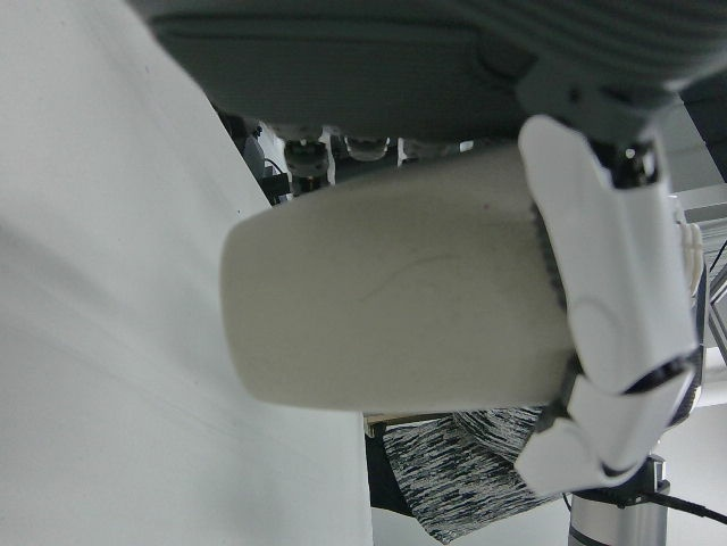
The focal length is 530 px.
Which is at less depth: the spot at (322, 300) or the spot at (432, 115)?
the spot at (432, 115)
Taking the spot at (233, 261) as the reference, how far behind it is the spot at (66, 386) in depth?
21.5 cm
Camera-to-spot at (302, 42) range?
7.5 cm
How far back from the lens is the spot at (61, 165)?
37.1 cm
